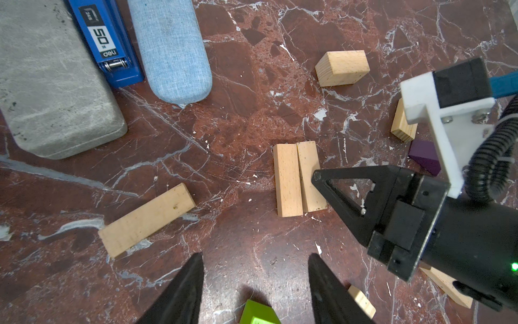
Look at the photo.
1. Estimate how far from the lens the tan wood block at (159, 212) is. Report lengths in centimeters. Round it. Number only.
17
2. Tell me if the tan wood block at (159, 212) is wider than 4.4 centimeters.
no
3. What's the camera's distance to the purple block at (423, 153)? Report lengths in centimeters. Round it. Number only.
26
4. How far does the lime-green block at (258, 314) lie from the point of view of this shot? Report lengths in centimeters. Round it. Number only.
16
